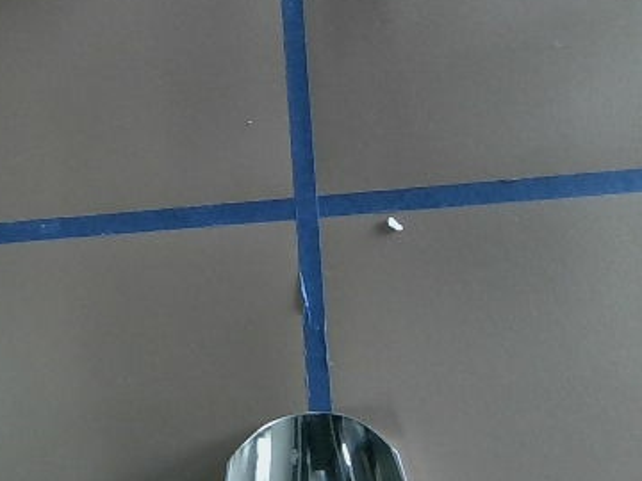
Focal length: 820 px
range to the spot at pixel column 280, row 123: 37.0 cm.
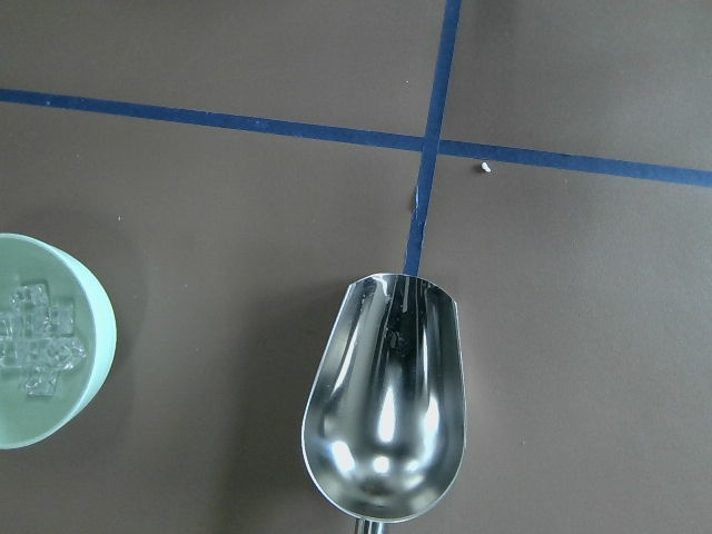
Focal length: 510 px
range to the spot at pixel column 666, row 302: 32.7 cm.
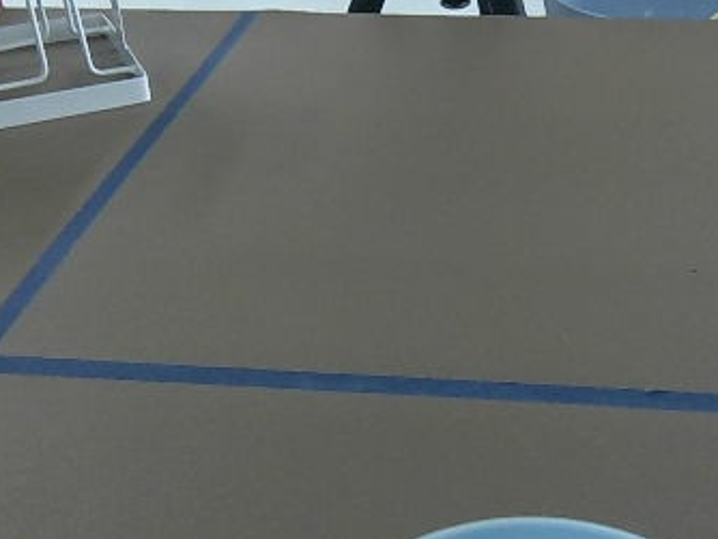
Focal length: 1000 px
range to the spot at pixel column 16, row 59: 61.6 cm.
